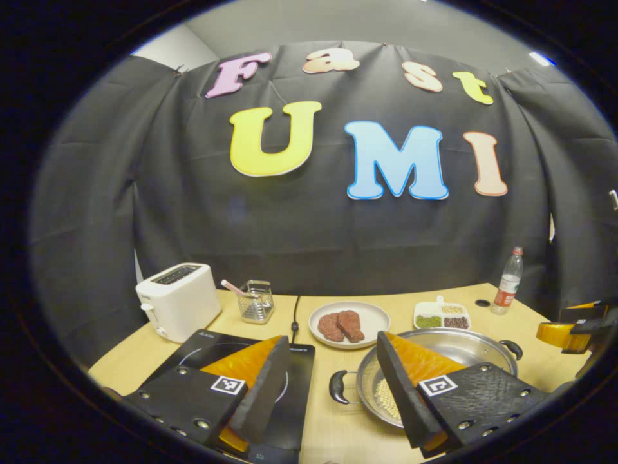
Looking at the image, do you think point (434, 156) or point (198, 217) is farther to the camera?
point (198, 217)

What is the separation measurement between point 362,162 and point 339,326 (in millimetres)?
579

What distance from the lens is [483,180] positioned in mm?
600

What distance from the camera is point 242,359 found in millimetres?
100

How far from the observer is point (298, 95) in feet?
2.09

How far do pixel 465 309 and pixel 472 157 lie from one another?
673 millimetres

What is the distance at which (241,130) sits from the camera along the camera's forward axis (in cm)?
67.0

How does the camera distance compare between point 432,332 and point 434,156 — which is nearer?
point 432,332

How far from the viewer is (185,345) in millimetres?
330

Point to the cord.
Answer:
(294, 323)

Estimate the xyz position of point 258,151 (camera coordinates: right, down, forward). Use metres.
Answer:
(-0.189, -0.327, 0.676)

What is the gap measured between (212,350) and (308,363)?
0.662 feet

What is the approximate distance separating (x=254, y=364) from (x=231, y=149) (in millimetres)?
777

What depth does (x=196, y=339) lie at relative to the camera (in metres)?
0.36

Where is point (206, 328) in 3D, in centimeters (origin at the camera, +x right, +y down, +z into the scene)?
(-30.7, 30.7, 48.3)

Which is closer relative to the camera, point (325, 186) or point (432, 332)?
point (432, 332)

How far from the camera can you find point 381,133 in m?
0.62

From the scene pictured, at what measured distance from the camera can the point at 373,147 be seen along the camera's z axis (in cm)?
63.4
